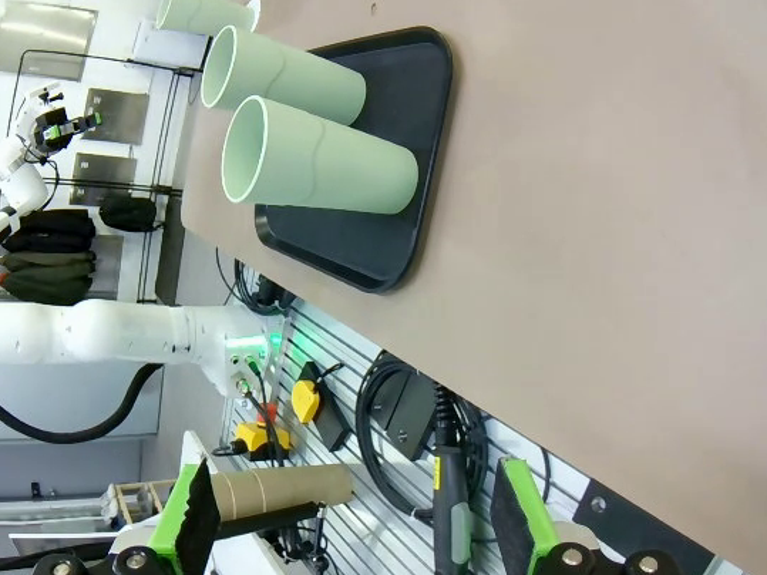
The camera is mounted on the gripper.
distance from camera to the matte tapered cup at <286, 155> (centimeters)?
36.6 centimeters from the camera.
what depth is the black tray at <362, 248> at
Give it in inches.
Maybe 20.7 inches.
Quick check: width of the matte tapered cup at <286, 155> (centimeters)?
Close to 7.3 centimeters.
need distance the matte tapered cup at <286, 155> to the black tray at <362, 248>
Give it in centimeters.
That's roughly 17.6 centimeters.
